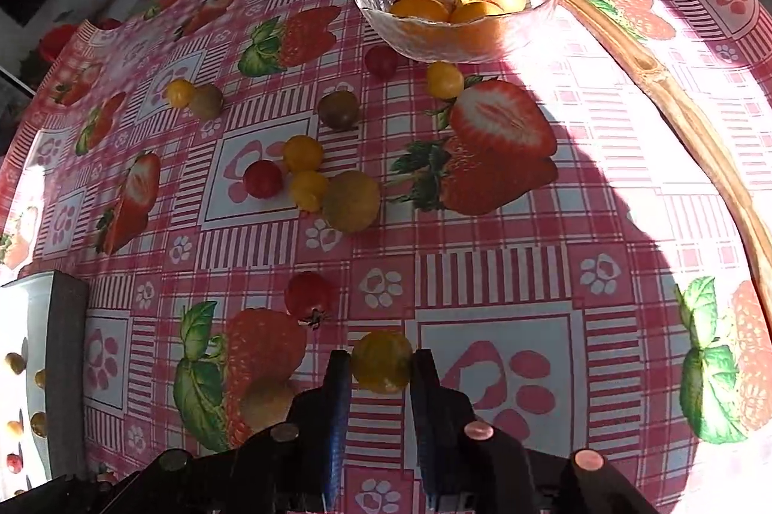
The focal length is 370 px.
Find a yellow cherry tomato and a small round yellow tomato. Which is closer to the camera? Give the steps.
Yellow cherry tomato: at (302, 154), depth: about 17.8 cm
Small round yellow tomato: at (382, 353), depth: about 11.5 cm
Depths: 11.5 < 17.8
Closer to the camera: small round yellow tomato
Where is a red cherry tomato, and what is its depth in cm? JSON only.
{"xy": [262, 178], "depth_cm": 18.2}
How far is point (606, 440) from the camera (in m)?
0.119
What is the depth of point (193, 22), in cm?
30.1
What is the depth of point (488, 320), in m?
0.147
